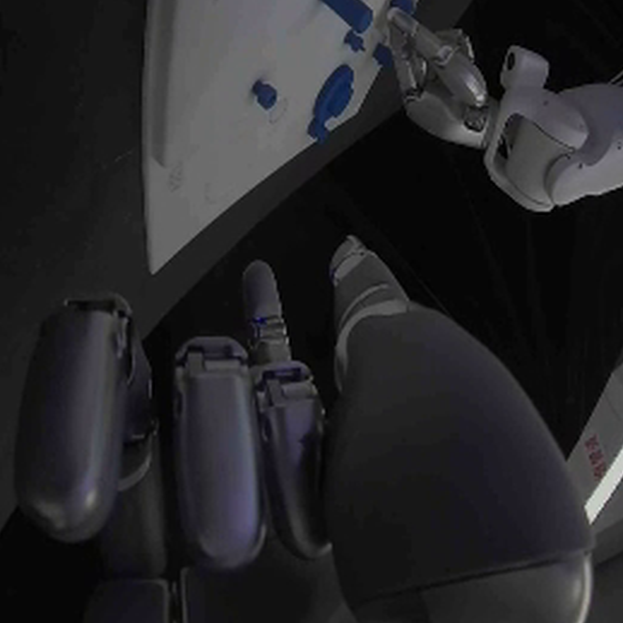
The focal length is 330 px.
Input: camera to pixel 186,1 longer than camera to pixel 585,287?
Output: no
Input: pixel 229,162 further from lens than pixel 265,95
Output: yes
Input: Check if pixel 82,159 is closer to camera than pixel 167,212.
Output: yes
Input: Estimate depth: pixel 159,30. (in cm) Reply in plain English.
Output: Looking through the camera, pixel 159,30 is about 12.5 cm away.
